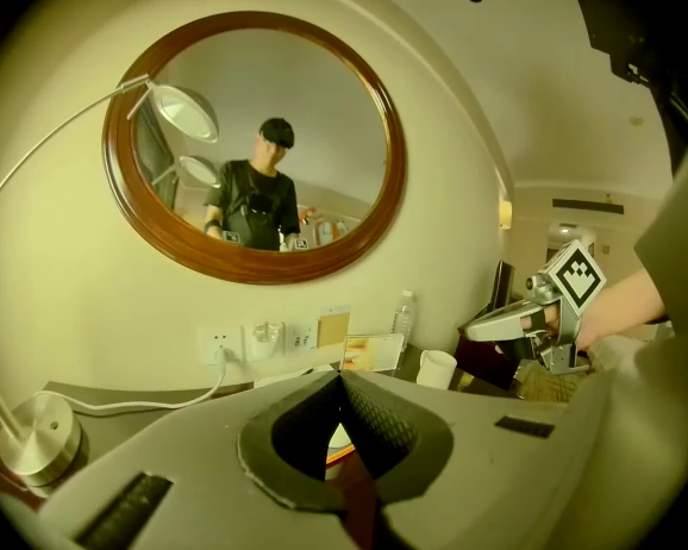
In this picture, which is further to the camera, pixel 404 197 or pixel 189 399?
pixel 404 197

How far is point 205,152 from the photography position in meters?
0.248

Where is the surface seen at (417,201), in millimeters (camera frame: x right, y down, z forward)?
(280, -280, 636)

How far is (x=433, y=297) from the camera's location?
808mm

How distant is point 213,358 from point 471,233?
4.681ft

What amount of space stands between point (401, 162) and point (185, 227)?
0.617 metres

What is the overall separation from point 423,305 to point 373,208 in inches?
19.51

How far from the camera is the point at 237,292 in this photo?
1.090 feet

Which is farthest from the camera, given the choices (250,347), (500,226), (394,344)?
(500,226)

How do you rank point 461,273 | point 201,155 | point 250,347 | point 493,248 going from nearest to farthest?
1. point 201,155
2. point 250,347
3. point 461,273
4. point 493,248

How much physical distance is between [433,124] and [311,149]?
73.1 cm

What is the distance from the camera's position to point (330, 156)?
0.401m

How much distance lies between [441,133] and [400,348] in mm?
1003

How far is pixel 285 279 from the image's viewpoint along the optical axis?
36.4 centimetres

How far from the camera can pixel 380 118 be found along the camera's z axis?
1.574ft

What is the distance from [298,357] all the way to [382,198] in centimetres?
50.5

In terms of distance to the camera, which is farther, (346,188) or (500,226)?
(500,226)

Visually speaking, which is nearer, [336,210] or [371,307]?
[336,210]

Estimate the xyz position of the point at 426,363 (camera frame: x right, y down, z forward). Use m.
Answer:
(0.204, 0.217, 0.394)

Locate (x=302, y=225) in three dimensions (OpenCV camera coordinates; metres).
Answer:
(-0.090, -0.110, 0.384)

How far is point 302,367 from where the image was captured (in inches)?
17.23

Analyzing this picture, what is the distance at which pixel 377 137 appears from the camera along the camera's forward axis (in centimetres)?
48.3

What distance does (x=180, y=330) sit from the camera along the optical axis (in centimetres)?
26.7
